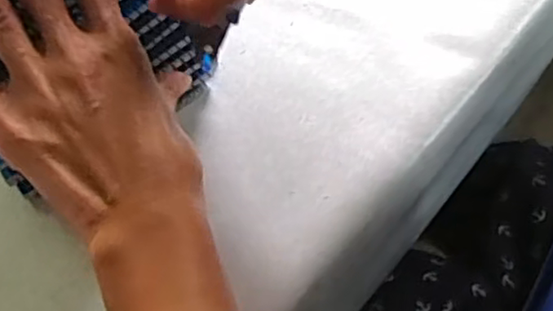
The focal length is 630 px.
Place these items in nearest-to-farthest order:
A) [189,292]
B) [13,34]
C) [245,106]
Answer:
1. [189,292]
2. [13,34]
3. [245,106]

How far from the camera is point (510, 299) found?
464mm

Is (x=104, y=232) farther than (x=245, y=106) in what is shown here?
No

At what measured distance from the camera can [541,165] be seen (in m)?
0.54

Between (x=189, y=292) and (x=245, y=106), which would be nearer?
(x=189, y=292)

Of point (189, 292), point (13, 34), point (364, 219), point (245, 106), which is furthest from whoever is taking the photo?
point (245, 106)

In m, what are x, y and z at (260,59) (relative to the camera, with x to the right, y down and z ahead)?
(-0.010, -0.065, 0.425)

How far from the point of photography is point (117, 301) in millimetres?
260

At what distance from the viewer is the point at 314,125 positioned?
0.39 meters

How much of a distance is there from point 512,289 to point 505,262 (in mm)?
28

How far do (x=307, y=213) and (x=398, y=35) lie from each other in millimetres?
145

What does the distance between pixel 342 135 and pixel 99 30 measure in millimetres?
157

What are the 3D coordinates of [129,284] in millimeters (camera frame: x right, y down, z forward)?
(-57, 50, 258)

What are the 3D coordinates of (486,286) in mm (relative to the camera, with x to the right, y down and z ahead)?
(161, 99, 480)

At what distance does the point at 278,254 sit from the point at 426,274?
0.20 m

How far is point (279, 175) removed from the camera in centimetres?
37.6

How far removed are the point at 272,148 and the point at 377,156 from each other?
0.06 metres

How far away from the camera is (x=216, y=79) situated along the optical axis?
1.369ft

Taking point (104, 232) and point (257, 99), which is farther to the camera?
point (257, 99)

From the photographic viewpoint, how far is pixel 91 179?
10.97 inches

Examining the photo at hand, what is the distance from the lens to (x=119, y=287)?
0.26 metres

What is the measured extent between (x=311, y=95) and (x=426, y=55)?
82mm

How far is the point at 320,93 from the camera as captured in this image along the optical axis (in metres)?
0.40
